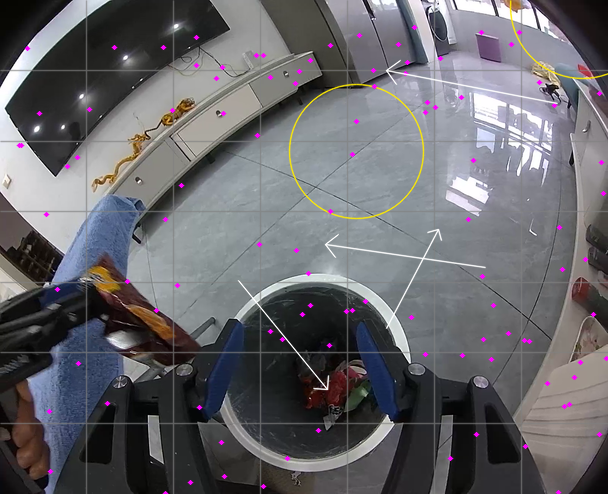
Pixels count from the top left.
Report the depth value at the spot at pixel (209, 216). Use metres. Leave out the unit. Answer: 1.041
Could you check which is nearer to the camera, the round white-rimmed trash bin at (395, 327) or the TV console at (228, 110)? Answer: round white-rimmed trash bin
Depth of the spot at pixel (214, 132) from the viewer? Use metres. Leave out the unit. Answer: 1.233
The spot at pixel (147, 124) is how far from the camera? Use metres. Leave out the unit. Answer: 1.113
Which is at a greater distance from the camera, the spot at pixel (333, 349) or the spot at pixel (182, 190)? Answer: spot at pixel (182, 190)
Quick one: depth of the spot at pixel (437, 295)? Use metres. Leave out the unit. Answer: 0.472
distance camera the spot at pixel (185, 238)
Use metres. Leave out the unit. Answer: 1.035
